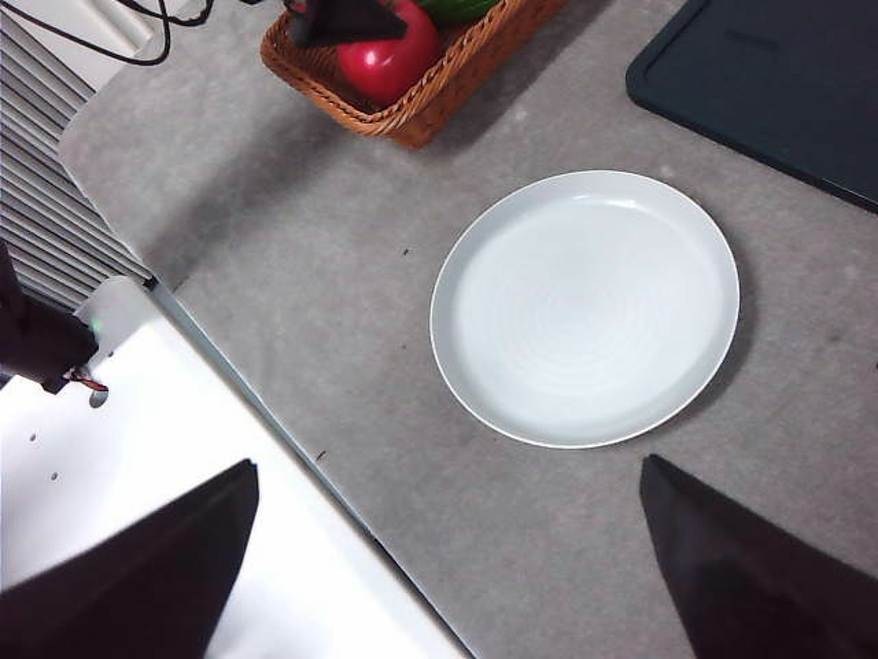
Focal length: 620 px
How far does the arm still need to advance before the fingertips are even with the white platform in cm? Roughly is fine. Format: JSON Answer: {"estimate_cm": 31}
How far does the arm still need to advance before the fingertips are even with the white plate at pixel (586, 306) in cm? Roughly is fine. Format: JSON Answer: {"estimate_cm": 26}
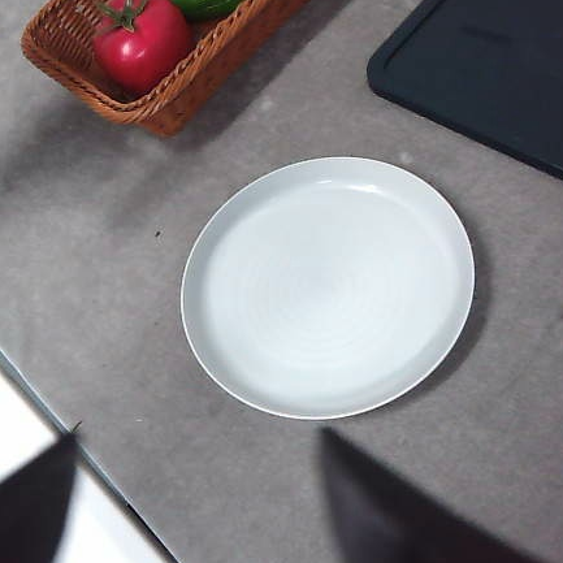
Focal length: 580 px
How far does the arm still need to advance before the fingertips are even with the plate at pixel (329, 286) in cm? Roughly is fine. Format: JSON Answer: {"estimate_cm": 26}
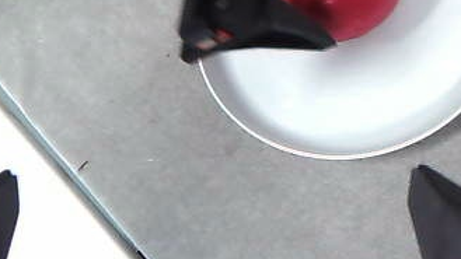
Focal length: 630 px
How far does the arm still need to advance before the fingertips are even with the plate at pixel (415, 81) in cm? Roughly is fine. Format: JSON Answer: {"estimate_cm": 22}
